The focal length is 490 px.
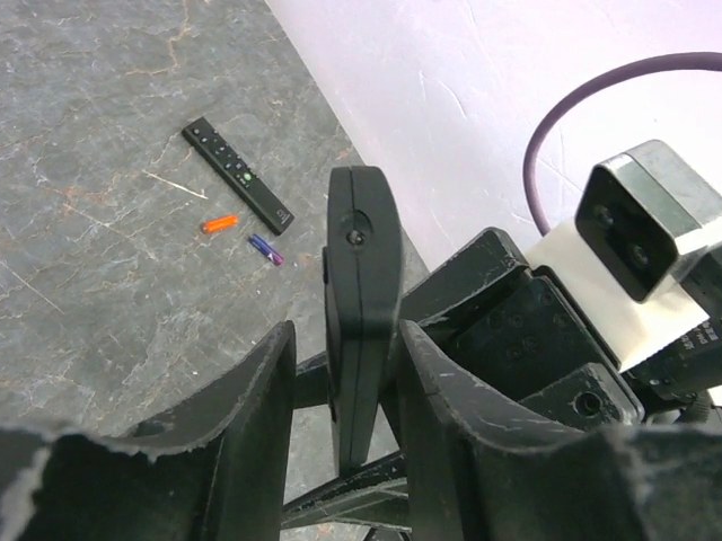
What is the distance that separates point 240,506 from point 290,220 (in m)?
0.51

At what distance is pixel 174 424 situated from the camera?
0.247ft

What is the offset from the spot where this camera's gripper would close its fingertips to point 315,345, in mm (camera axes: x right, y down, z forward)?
(-45, 62, 379)

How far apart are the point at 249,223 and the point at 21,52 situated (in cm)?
25.0

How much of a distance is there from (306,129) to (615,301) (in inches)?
23.09

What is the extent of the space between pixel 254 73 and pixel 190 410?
66.0 centimetres

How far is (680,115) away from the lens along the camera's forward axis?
2.021 ft

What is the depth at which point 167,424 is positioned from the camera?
76mm

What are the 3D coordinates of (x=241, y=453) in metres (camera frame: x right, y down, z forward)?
(-0.018, 0.028, 0.073)

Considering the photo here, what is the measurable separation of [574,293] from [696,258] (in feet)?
0.14

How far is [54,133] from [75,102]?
4.6cm

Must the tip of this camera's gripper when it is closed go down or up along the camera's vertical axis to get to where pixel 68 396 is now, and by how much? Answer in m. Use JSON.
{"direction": "down", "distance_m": 0.067}

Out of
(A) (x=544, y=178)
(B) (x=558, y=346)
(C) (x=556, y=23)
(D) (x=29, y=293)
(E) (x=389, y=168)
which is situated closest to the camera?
(B) (x=558, y=346)

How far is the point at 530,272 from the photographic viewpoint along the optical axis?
0.20m

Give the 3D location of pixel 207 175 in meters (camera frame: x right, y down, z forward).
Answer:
(-0.164, -0.101, 0.515)

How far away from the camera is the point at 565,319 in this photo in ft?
0.59

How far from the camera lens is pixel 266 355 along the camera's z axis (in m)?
0.11

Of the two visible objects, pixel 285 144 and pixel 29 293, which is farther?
pixel 285 144

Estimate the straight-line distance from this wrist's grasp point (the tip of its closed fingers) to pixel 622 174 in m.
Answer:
0.10

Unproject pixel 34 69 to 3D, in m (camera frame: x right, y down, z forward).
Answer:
(-0.283, -0.174, 0.413)

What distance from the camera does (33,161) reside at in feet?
1.24

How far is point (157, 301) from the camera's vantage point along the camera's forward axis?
40.9 centimetres

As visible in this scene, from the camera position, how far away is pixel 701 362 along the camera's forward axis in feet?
0.69

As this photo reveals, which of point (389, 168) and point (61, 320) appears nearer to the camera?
point (61, 320)

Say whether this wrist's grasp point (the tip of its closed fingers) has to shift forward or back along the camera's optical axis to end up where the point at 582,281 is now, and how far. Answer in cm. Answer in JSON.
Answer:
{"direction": "forward", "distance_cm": 3.9}

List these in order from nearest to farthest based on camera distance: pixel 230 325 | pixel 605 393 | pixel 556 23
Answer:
1. pixel 605 393
2. pixel 230 325
3. pixel 556 23
